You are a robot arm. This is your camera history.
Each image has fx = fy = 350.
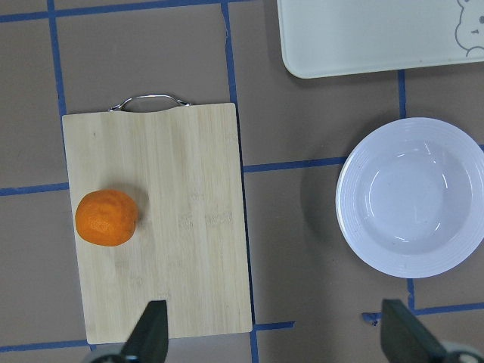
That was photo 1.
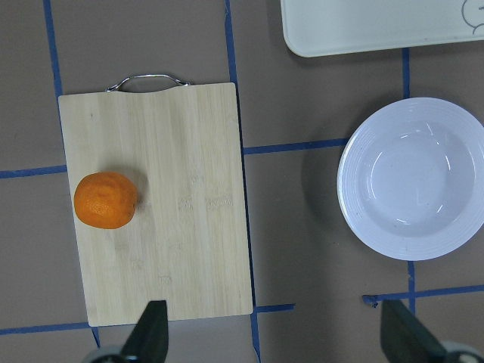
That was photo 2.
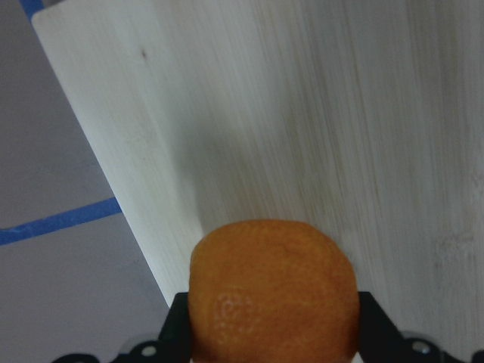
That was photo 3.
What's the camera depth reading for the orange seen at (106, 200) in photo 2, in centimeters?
42.3 cm
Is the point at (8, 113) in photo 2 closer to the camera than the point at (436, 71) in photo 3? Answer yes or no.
no
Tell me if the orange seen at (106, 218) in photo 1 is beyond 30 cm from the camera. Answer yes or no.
yes
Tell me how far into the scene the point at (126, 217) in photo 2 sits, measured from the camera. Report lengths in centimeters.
44.3 cm
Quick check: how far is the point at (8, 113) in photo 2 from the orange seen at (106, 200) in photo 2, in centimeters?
20.9 cm
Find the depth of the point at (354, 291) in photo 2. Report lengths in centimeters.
52.5 cm
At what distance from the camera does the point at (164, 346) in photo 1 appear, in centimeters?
14.2 cm
